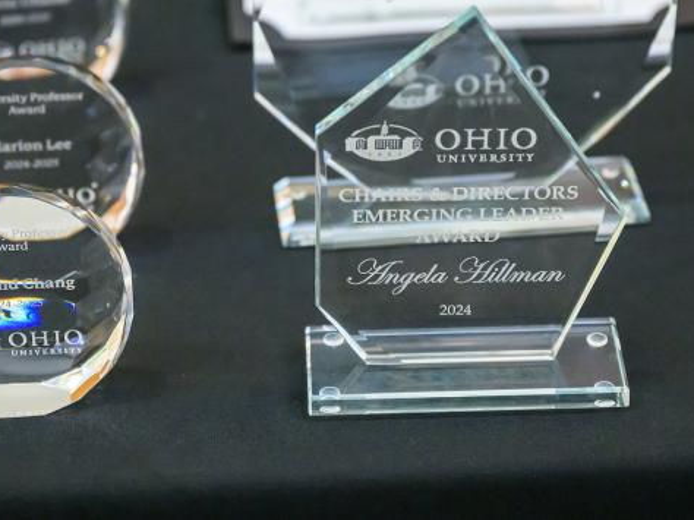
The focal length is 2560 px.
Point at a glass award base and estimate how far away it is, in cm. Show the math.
Location: (306, 204)
Opposite edges: (277, 216), (640, 189)
Size in the image = sqrt((640 - 277)^2 + (216 - 189)^2) = 364 px
Actual size: about 15.2 cm
Depth = focal length * actual size / size in the image = 2560 * 15.2 / 364 = 106.9 cm
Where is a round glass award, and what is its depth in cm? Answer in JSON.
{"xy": [6, 301], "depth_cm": 96.9}
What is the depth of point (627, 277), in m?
1.047
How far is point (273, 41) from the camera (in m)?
1.066
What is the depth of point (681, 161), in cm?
109.8
